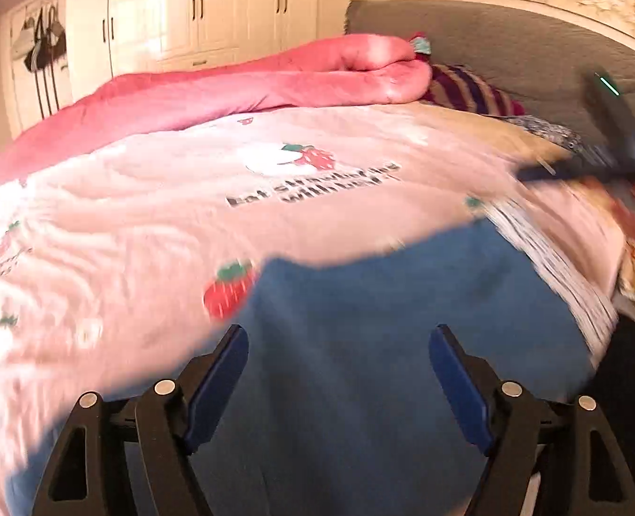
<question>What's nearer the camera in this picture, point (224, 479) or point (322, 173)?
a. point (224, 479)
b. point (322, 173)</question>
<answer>a</answer>
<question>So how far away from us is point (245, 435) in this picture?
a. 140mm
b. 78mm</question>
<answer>a</answer>
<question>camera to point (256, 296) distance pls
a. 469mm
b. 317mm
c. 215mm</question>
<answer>c</answer>
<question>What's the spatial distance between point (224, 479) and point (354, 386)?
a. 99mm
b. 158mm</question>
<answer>a</answer>
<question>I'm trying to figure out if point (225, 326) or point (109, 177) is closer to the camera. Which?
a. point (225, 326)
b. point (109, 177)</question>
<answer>a</answer>
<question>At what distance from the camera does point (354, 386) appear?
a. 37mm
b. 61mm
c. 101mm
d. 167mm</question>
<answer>d</answer>
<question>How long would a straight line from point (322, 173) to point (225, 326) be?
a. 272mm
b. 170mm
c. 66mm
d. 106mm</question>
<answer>a</answer>
